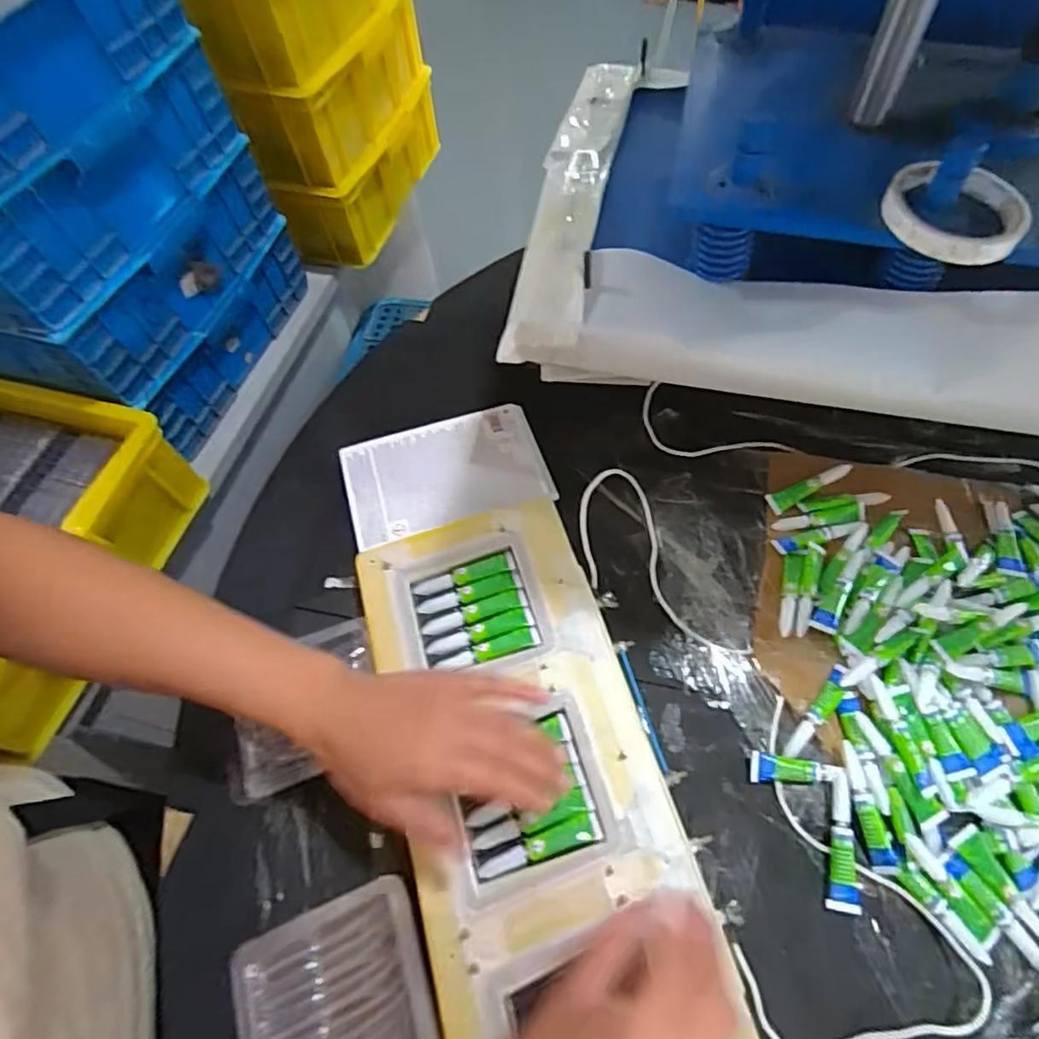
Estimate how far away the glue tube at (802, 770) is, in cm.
45.3
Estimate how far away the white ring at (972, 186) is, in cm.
42.5
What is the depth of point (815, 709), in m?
0.461
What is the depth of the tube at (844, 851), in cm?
43.0
